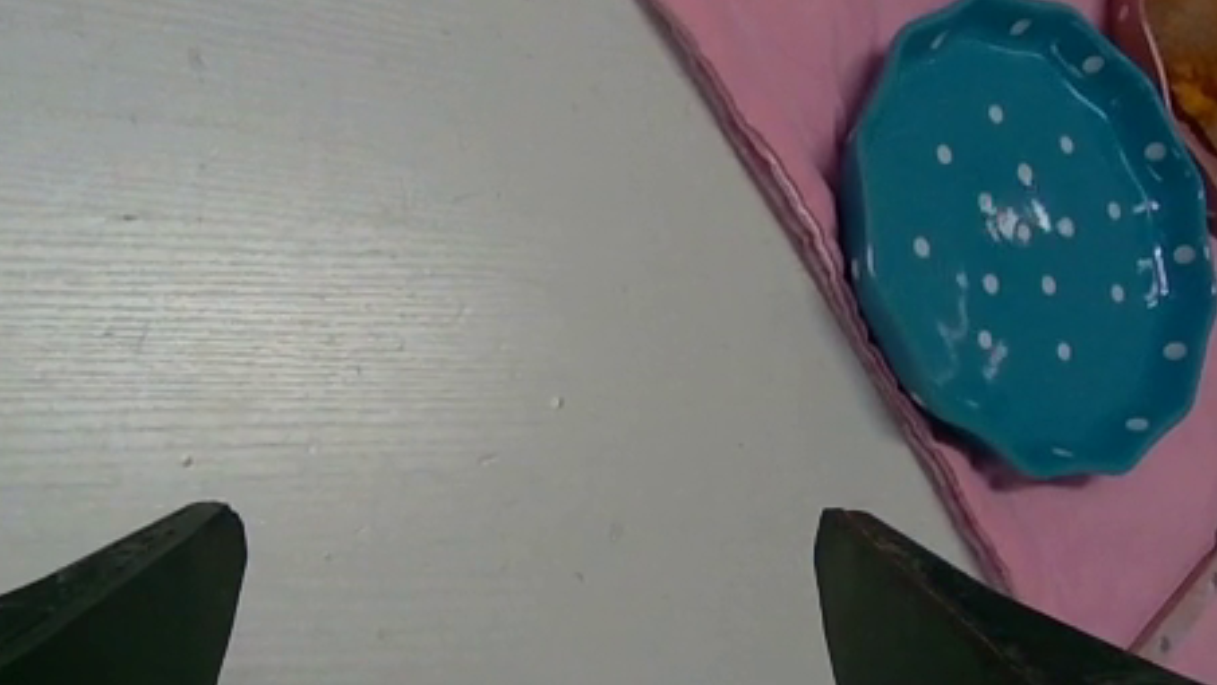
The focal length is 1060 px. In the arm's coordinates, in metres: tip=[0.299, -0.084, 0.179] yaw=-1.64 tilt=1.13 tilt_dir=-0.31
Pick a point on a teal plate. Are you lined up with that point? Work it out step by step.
Teal plate: at (1022, 197)
Going straight down, the gripper lands at: (281, 570)
Offset right in the picture ≈ 0.285 m
Offset up in the picture ≈ 0.155 m
Picture right, in the arm's axes = (cos(yaw), sin(yaw)) = (cos(-1.64), sin(-1.64)) = (-0.069, -0.998)
Picture up, in the arm's axes = (-sin(yaw), cos(yaw)) = (0.998, -0.069)
Move = offset right × picture right + offset up × picture up = 0.285 × (-0.069, -0.998) + 0.155 × (0.998, -0.069) = (0.135, -0.295) m
Target = tip + move = (0.299, -0.084) + (0.135, -0.295) = (0.434, -0.379) m
Length of the move = √(0.135² + (-0.295)²) = 0.324 m
Lined up (within 0.02 m)? 0.324 ≥ 0.02, so no
